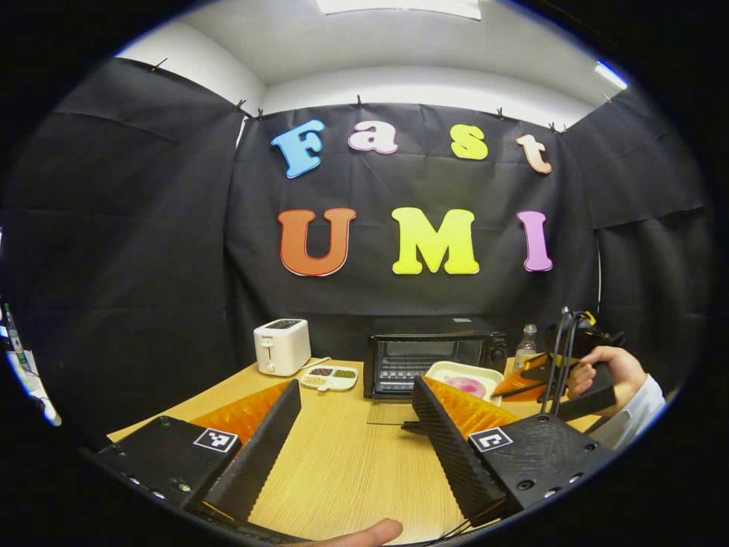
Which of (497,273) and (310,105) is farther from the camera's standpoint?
(310,105)

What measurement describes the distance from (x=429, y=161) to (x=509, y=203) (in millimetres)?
392

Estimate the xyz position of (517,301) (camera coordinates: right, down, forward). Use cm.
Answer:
(60.1, 12.0, 81.2)

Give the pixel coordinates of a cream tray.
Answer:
(464, 377)

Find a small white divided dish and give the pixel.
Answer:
(329,376)

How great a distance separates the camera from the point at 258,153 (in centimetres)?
92.4

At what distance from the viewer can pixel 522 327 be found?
2.614ft

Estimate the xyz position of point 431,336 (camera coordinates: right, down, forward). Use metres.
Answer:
(0.147, 0.154, 0.497)

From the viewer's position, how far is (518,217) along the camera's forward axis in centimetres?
83.2

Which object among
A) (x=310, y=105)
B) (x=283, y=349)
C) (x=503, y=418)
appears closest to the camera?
(x=503, y=418)

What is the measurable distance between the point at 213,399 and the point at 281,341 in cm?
26.9

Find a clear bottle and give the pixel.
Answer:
[525, 345]

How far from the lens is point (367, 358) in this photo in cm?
51.3

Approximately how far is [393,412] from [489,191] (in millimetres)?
964

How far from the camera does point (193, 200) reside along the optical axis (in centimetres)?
71.8

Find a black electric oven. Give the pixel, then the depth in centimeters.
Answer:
(434, 356), 69.2 centimeters

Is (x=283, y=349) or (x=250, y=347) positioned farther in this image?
(x=250, y=347)

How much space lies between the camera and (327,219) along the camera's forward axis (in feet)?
3.044

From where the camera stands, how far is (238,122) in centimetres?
86.9

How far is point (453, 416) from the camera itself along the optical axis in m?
0.090

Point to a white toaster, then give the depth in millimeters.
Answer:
[282, 345], 619 millimeters

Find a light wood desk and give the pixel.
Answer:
[348, 470]

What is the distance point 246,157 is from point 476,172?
1.031m
